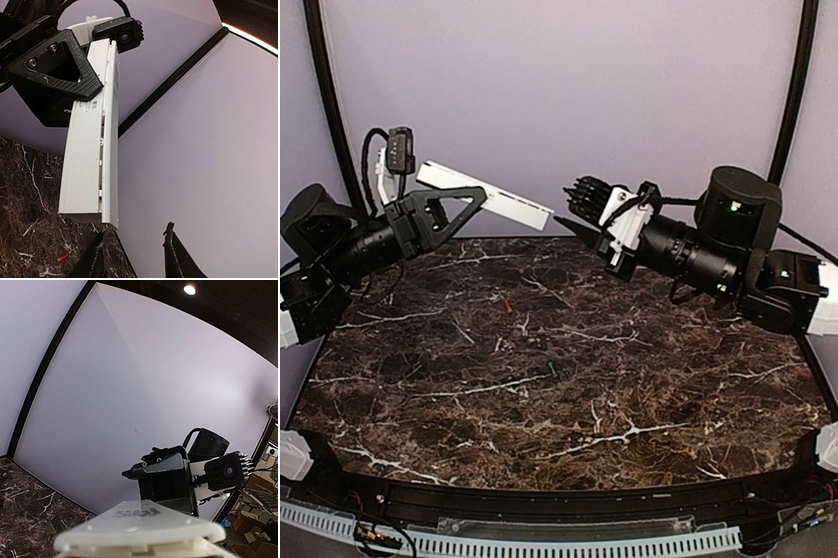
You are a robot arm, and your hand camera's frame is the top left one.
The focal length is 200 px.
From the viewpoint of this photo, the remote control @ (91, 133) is 10.7 centimetres away.
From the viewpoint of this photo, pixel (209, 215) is 58.4 centimetres away.
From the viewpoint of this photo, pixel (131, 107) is 88.5 centimetres away.
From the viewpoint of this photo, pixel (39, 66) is 13.5 centimetres away.
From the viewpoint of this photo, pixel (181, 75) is 84.9 centimetres away.
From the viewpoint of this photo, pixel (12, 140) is 62.4 centimetres away.
